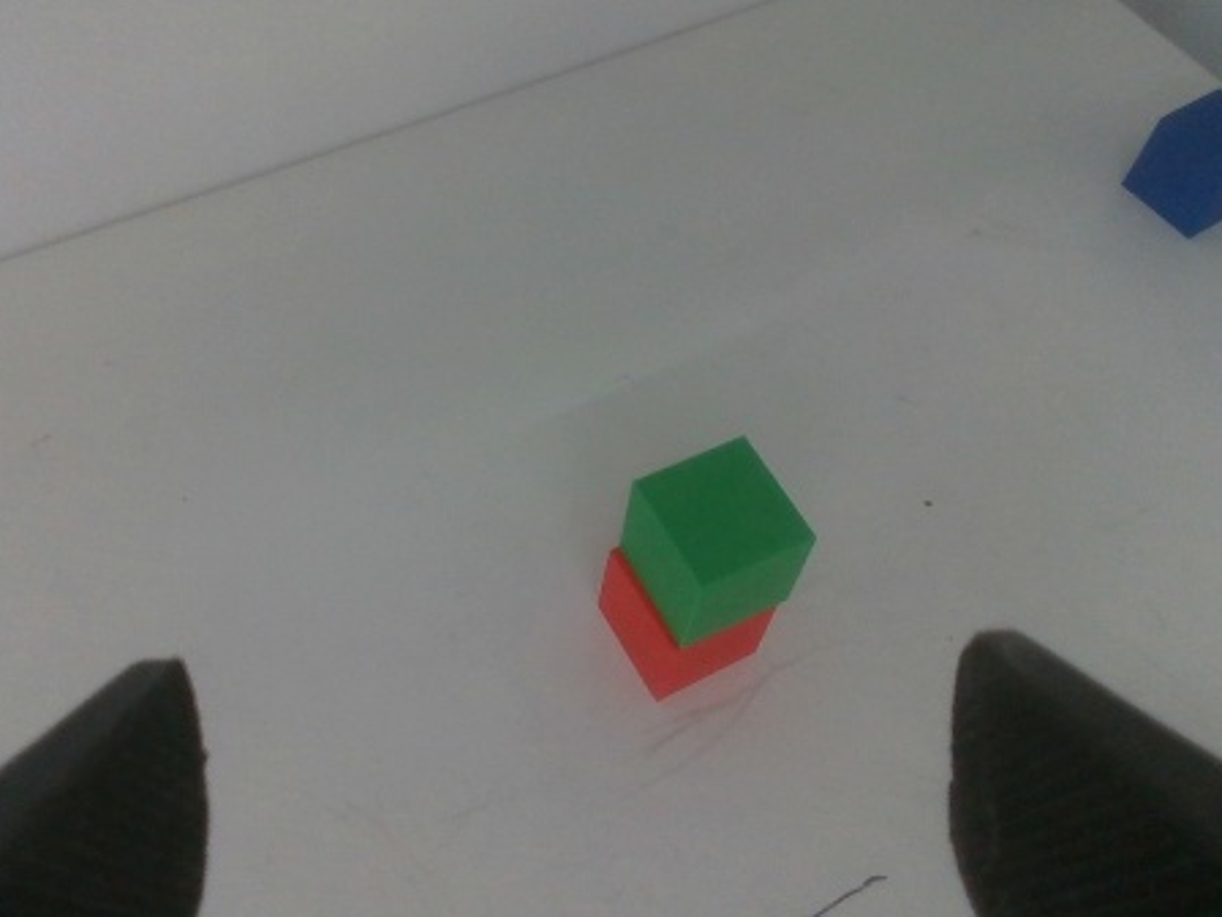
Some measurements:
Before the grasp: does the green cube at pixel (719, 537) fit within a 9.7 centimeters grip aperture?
Yep.
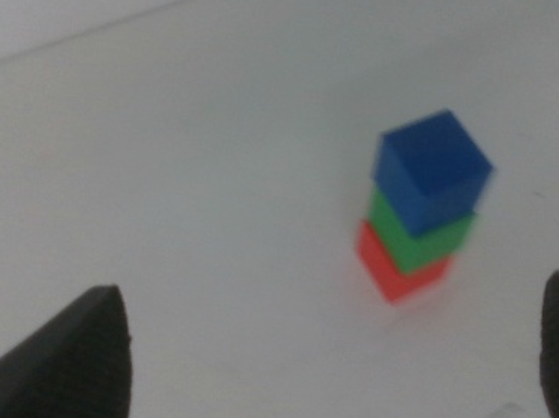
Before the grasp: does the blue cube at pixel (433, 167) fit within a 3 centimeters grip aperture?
Nope.
